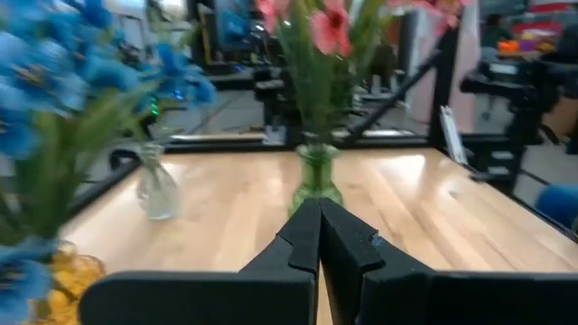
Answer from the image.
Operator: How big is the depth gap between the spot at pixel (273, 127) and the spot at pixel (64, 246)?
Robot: Around 61.7 cm
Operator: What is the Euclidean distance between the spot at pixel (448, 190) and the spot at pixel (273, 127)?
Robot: Around 49.3 cm
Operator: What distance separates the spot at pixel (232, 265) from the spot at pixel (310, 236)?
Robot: Around 31.4 cm
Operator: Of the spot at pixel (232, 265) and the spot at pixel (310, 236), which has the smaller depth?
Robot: The spot at pixel (310, 236)
